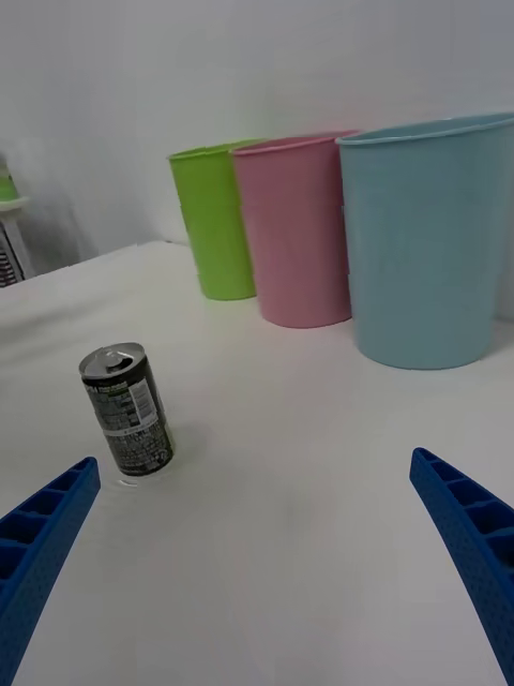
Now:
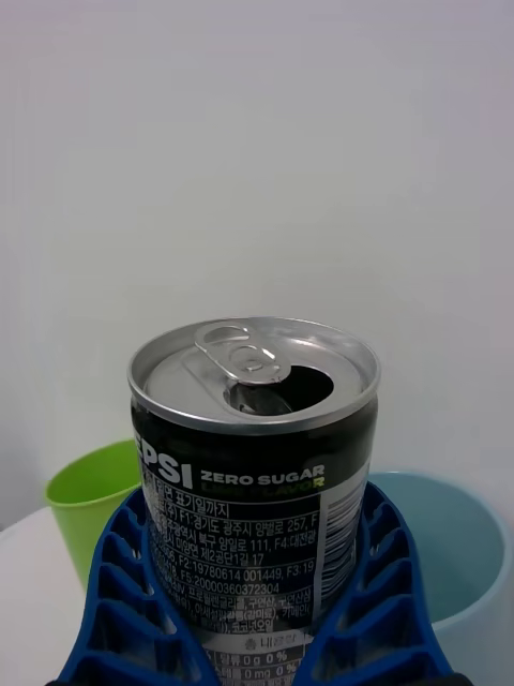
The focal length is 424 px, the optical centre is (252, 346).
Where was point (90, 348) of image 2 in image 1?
[204, 58]
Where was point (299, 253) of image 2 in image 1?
out of view
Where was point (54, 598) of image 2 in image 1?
[161, 276]
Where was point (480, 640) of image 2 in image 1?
[482, 156]
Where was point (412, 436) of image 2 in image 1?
[478, 82]
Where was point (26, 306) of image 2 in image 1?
[146, 23]
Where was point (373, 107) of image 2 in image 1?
out of view
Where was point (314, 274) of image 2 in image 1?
out of view
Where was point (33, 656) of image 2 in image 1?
[151, 295]
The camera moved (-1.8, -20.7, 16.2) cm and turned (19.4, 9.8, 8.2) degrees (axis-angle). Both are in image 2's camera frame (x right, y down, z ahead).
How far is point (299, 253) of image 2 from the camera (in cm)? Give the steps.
In image 1: out of view, so can't triangulate
Depth by eye ≈ 37.2 cm
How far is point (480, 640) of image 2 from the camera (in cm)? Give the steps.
In image 1: (482, 156)
Lens distortion: too large to triangulate
Depth by eye ≈ 22.6 cm
